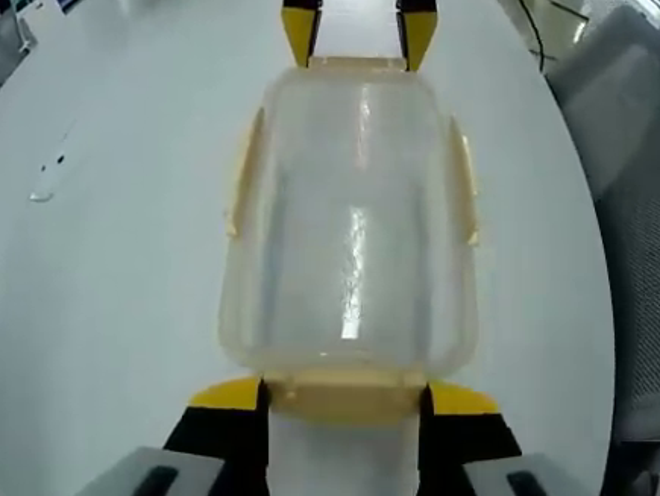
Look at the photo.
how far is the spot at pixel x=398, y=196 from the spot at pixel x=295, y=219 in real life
~6.2 cm
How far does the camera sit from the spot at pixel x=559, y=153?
~25.6 cm
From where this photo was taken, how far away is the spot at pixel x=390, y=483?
~16.2 cm
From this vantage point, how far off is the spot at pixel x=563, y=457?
~15.4 cm
